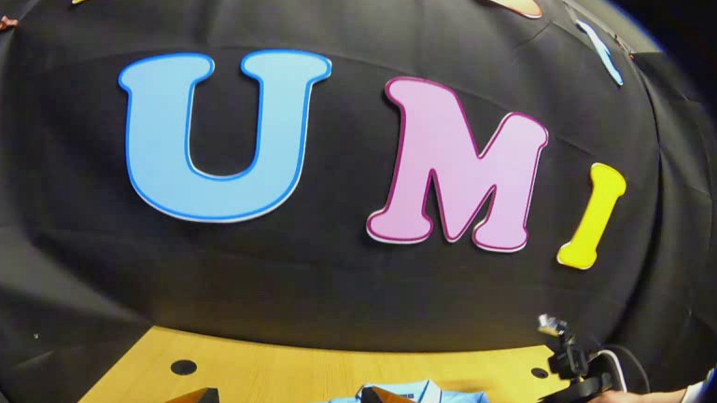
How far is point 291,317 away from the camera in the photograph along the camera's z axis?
52.8cm

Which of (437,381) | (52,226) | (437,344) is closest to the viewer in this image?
(52,226)

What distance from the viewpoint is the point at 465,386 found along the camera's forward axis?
503 millimetres

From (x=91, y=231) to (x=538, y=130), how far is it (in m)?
0.881

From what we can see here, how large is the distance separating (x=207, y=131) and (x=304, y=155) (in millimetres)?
147

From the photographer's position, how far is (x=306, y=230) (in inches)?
18.45

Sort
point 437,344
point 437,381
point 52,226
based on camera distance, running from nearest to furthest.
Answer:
point 52,226, point 437,381, point 437,344

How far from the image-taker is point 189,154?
0.385 metres

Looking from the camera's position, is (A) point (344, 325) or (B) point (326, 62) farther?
(A) point (344, 325)

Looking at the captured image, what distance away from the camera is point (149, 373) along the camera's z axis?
36.2 centimetres

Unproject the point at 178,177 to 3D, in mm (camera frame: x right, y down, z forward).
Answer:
(-257, -51, 387)

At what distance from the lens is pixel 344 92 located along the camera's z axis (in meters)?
0.431

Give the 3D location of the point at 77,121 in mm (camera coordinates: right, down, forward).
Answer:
(-435, -187, 318)

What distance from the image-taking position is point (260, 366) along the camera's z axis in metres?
0.483

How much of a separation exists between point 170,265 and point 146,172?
193mm

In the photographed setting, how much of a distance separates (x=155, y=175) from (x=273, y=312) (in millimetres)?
353

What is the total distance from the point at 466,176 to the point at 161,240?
1.732 ft

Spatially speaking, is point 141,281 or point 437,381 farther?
point 437,381

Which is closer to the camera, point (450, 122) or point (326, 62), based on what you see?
point (326, 62)

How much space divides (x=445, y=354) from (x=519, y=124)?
2.014 feet

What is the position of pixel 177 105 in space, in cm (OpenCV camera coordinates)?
(-24.7, -17.3, 36.3)

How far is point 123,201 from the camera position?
0.376 meters

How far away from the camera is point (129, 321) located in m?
0.468
